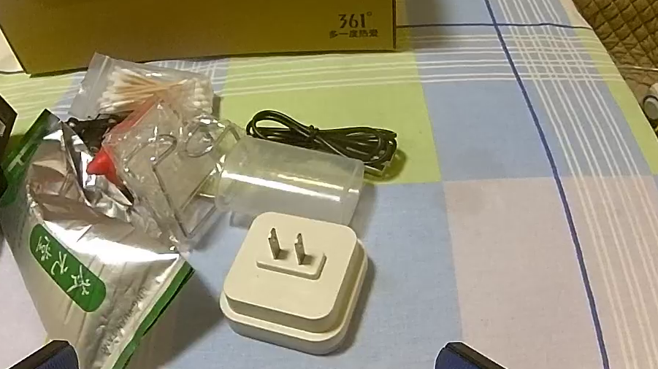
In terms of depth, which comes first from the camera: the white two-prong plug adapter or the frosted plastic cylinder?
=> The white two-prong plug adapter
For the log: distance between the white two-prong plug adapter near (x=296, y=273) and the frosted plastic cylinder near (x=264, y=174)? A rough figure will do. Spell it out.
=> Seven centimetres
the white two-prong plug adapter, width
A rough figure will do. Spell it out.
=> Six centimetres
